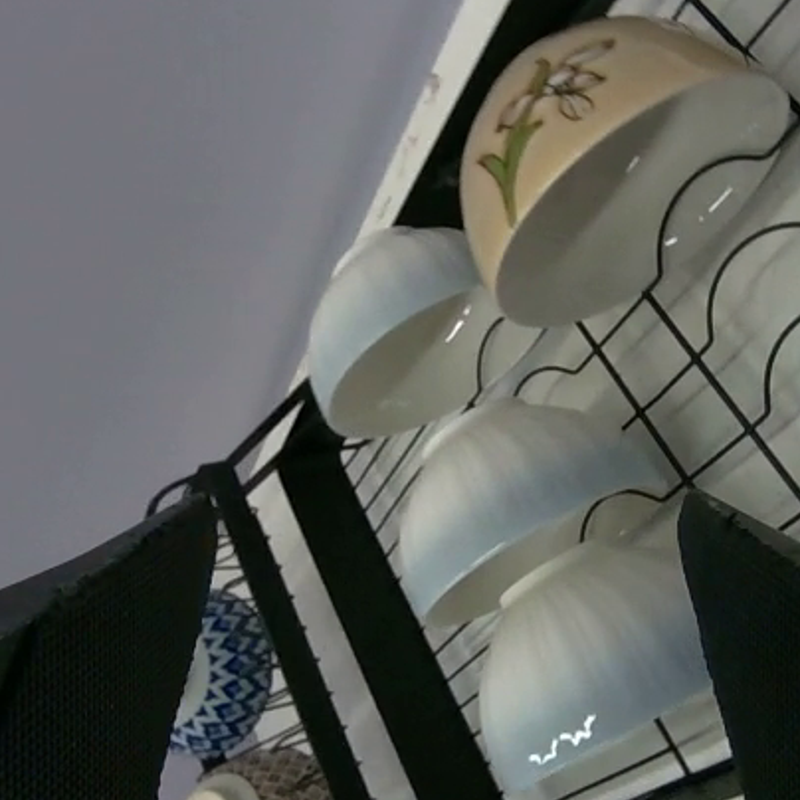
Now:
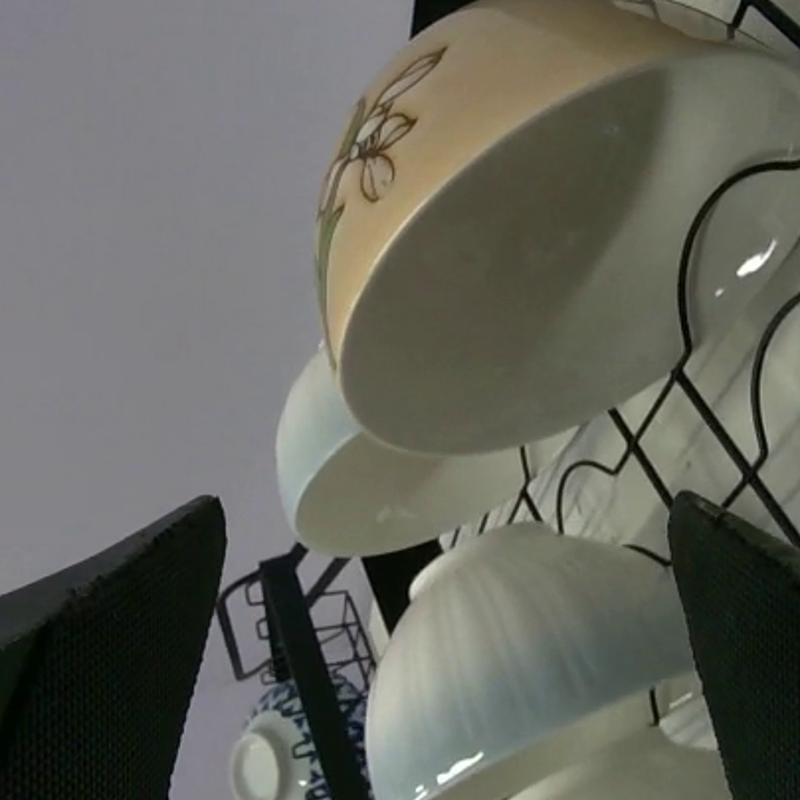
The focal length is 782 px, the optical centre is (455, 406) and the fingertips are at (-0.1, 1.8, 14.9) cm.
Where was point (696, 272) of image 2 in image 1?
[670, 226]
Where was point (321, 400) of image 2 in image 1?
[381, 288]
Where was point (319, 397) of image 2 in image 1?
[379, 284]
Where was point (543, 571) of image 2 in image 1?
[535, 425]
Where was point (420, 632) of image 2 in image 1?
[445, 471]
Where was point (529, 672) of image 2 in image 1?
[530, 489]
